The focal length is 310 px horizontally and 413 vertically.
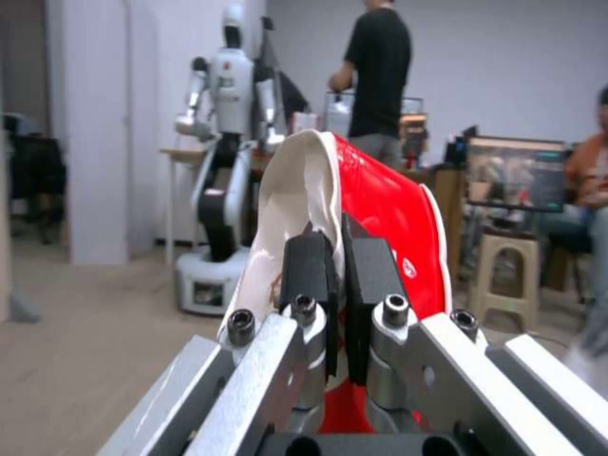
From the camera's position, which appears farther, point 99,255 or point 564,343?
point 99,255

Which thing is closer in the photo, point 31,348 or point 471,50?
point 31,348

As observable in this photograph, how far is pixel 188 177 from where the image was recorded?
268.3cm

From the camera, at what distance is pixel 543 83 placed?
361.6 centimetres

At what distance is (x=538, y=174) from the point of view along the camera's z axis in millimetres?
1797

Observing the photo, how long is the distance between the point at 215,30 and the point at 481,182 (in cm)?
220.4

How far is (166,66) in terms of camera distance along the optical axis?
2.648 metres

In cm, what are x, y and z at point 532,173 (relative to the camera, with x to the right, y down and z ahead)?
(131.4, -21.7, 180.2)

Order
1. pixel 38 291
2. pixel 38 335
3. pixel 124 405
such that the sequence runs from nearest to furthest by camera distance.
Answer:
pixel 124 405
pixel 38 335
pixel 38 291

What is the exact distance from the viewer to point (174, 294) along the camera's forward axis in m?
1.876

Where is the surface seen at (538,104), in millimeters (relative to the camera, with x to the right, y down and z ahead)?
(2713, -1041, 3633)

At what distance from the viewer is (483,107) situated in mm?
3726

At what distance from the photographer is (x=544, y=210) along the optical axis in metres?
1.804

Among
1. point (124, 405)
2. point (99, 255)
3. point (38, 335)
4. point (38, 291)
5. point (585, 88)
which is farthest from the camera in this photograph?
point (585, 88)

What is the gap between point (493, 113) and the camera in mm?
3711

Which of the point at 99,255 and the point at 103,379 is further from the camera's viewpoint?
the point at 99,255

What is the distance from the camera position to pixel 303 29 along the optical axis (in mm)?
3987

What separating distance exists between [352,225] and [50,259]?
276.1 centimetres

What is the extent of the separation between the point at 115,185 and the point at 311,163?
2427 millimetres

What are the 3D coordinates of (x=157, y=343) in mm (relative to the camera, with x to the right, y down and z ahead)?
(-663, 400, 1385)

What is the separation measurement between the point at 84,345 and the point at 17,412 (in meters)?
0.357

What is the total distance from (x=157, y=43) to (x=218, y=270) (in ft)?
5.984

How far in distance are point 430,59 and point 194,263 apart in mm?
3403
